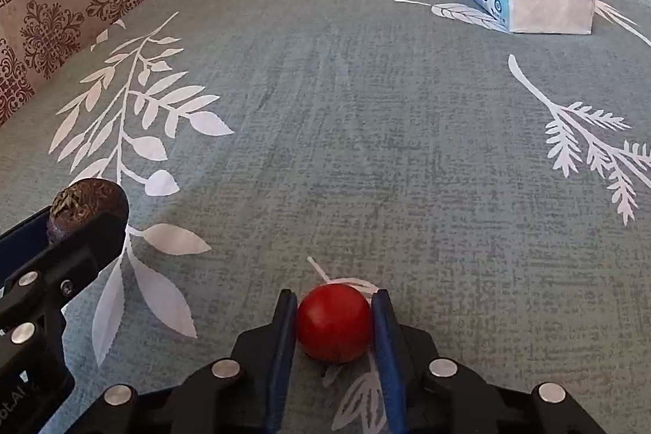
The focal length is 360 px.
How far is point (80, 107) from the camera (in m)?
0.256
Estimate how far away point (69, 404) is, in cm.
11.3
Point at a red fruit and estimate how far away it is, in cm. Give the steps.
Position in the image: (333, 318)
Opposite edges: (334, 283), (334, 363)
Size in the image = 363 − 283 = 80 px
True size ≈ 2.6 cm
Distance = focal length × true size / size in the image = 360 × 2.6 / 80 = 11.7 cm
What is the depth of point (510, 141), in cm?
16.8
